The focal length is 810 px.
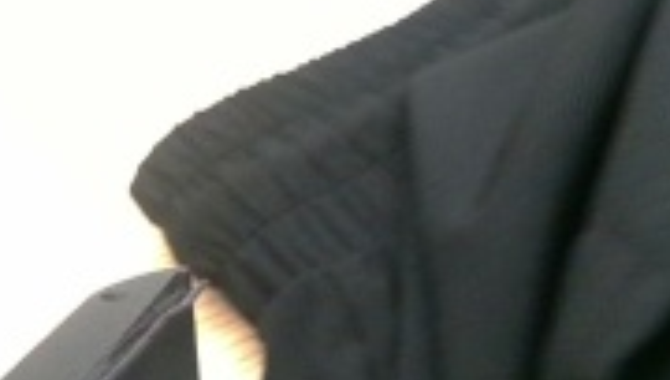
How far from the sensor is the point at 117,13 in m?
0.23

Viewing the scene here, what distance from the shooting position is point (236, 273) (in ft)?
0.57

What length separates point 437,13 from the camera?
223 mm

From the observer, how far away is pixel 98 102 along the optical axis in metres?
0.21

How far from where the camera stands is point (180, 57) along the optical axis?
21.9cm

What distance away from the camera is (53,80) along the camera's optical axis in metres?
0.22

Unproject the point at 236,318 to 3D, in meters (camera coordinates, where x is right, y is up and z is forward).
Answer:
(-0.020, -0.027, 0.171)

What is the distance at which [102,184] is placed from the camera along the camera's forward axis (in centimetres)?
19.2

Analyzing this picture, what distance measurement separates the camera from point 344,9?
228 millimetres

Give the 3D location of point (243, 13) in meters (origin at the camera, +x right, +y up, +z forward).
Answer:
(-0.024, 0.048, 0.230)

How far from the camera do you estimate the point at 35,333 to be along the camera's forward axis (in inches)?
6.57

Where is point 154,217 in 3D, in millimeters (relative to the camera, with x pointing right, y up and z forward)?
(-40, -7, 184)
